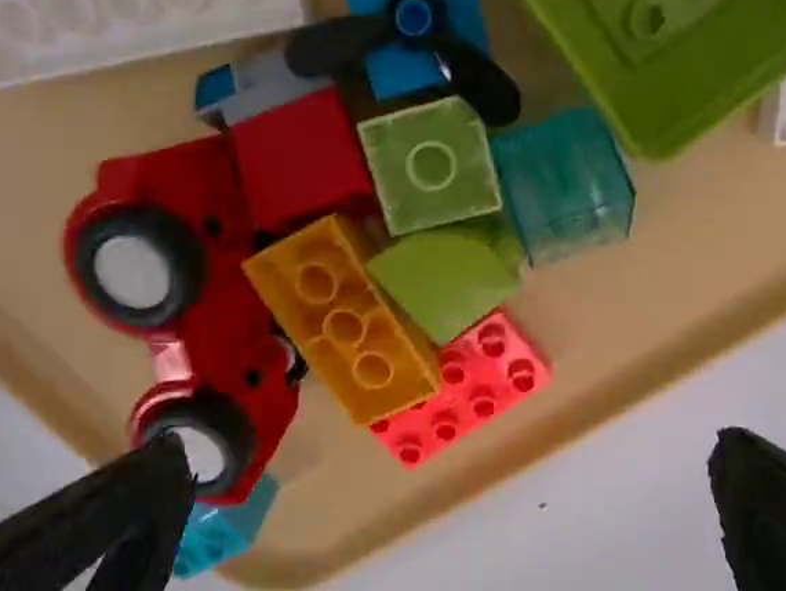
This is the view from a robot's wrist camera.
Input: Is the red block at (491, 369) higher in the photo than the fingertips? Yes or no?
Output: yes
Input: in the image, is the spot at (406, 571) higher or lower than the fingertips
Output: lower
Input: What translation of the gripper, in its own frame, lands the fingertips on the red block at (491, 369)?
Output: 13 mm right, 38 mm down, 77 mm forward
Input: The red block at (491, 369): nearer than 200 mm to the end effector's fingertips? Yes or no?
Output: yes
